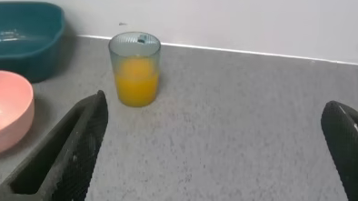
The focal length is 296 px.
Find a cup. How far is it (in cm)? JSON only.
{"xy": [135, 68], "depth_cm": 46.7}
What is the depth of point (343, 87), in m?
0.625
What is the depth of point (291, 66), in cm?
66.4
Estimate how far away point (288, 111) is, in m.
0.555
